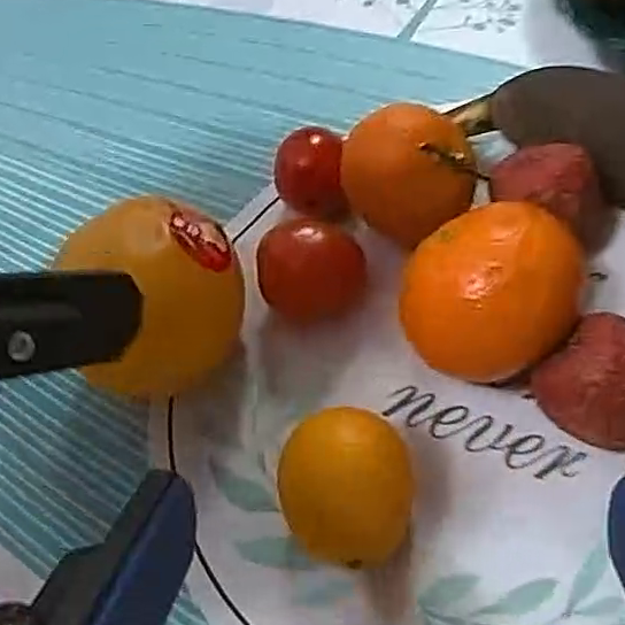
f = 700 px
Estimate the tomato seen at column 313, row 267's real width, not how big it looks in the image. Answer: 3.0 centimeters.
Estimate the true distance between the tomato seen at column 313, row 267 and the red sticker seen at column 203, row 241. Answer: 3.0 centimeters.
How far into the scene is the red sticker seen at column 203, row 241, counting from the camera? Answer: 17.3 centimeters.
